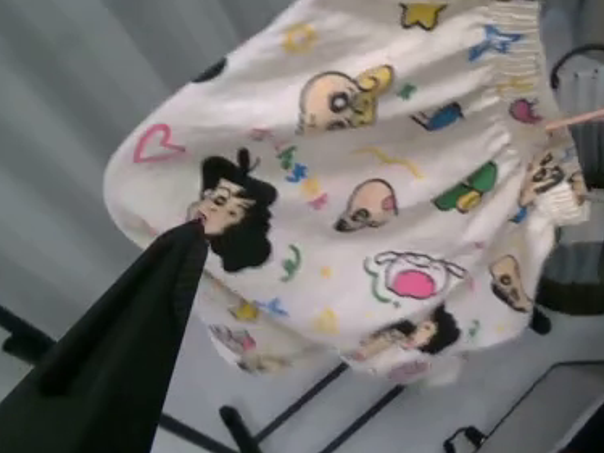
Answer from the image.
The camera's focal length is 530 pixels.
Of the spot at (240, 413) and the spot at (546, 395), the more remote from the camera is the spot at (240, 413).
Compared with the spot at (532, 398), the spot at (76, 189) is farther from the lens by 0.413 m.
The camera sees the spot at (55, 78) at a depth of 1.161 m.
The distance from the spot at (240, 413) to the spot at (55, 78) is 0.878 m.
The nearer to the camera, of the spot at (579, 340) and the spot at (548, 21), is the spot at (579, 340).
distance from the spot at (548, 21) to the spot at (76, 189) is roughly 1.606 m
